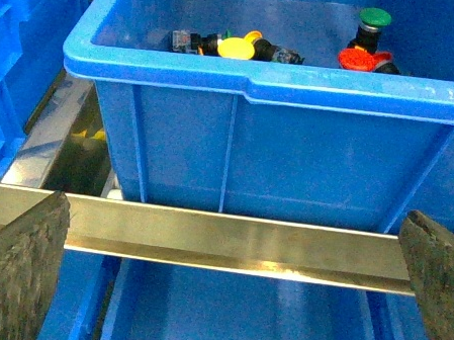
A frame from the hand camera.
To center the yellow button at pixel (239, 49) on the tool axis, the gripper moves 4.3 cm to the right and 9.7 cm down.
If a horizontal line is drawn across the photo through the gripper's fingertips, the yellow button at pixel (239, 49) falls above it.
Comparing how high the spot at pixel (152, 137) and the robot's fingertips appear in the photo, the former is higher.
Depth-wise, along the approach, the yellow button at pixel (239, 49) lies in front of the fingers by 38.7 cm.
